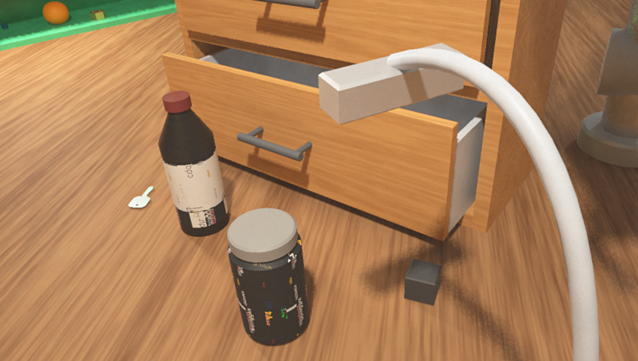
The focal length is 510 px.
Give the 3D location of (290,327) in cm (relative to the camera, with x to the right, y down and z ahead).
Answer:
(-2.7, 13.7, 47.4)

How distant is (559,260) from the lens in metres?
0.557

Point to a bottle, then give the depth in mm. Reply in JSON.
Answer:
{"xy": [192, 168], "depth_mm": 578}

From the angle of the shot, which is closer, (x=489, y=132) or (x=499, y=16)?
(x=499, y=16)

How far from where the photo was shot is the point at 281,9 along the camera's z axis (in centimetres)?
61.5

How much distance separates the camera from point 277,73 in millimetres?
851

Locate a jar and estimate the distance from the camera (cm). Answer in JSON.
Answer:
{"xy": [268, 274], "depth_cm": 43.2}

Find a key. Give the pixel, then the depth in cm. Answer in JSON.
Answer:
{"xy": [141, 200], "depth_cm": 70.2}

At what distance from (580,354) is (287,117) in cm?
45.5

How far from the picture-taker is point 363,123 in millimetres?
556

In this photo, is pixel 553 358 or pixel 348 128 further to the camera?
pixel 348 128

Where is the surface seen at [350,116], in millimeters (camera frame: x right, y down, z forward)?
(19, -37, 295)

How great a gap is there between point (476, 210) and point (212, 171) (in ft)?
1.026

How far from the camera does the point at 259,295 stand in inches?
17.51

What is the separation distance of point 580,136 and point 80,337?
695 millimetres

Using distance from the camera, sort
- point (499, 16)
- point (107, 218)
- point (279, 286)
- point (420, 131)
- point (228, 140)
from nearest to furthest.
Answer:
1. point (279, 286)
2. point (499, 16)
3. point (420, 131)
4. point (107, 218)
5. point (228, 140)

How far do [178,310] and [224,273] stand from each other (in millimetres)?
66

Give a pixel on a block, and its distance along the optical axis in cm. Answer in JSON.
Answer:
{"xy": [422, 281], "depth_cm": 50.2}

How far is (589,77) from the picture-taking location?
95.8 centimetres

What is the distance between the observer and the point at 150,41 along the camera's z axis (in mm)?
1321

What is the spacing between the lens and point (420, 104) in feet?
2.320
